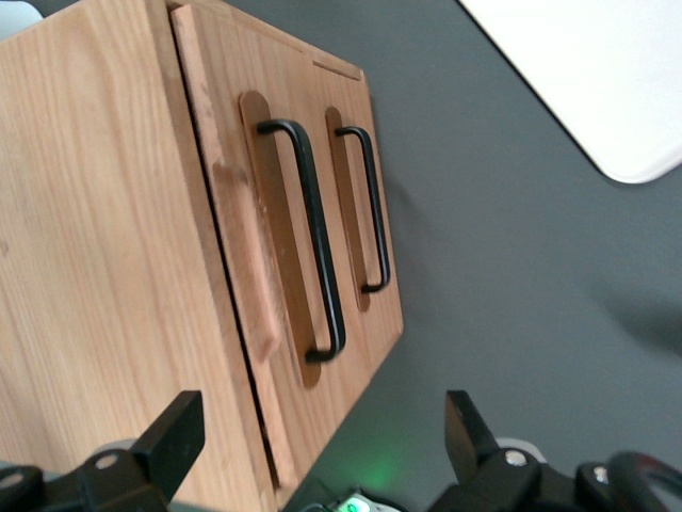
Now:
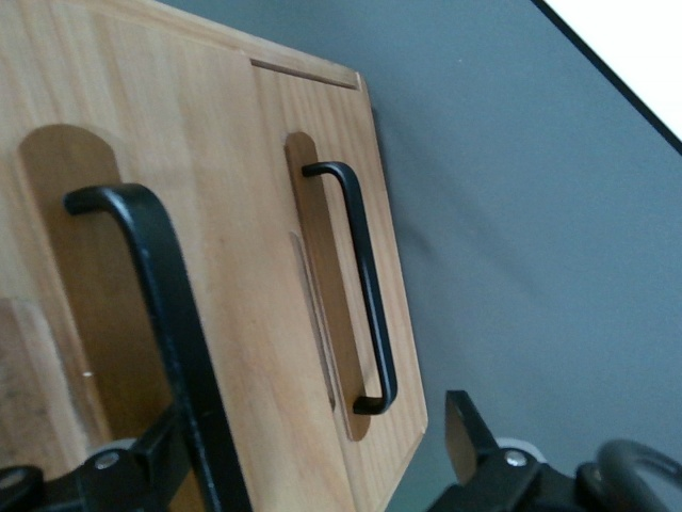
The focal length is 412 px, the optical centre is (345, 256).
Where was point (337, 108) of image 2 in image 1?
[351, 93]
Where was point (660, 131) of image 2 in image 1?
[554, 120]
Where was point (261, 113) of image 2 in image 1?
[316, 93]
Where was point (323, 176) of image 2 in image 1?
[346, 136]
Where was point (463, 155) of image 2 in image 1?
[432, 131]
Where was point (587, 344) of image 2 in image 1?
[511, 262]
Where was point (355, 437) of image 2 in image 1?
[362, 309]
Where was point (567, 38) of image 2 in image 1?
[501, 57]
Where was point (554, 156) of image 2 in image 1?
[492, 133]
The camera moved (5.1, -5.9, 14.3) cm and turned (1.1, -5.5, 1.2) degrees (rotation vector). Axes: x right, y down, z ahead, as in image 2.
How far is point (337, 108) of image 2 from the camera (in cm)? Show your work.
Same point in image 1: (351, 93)
Lens distortion: small
With the camera's turn undone = (351, 93) rotated by (-1.1, 5.5, -1.2) degrees = (387, 101)
Disparity in x = 387 - 337 = 50 px
Pixels from centre = 387 - 345 = 42 px
Depth = (focal length × move right - pixels from centre × move ahead) / disparity = (412 × 5.1 - 42 × 14.3) / 50 = (2101.2 - 600.6) / 50 = 1500.6 / 50 = 30.0 cm
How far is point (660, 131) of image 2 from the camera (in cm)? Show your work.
Same point in image 1: (554, 120)
Lens distortion: small
With the camera's turn undone = (554, 120) rotated by (-1.1, 5.5, -1.2) degrees = (602, 116)
Disparity in x = 602 - 660 = -58 px
Pixels from centre = 602 - 345 = 257 px
Depth = (focal length × move right - pixels from centre × move ahead) / disparity = (412 × 5.1 - 257 × 14.3) / (-58) = (2101.2 - 3675.1) / (-58) = -1573.9 / (-58) = 27.1 cm
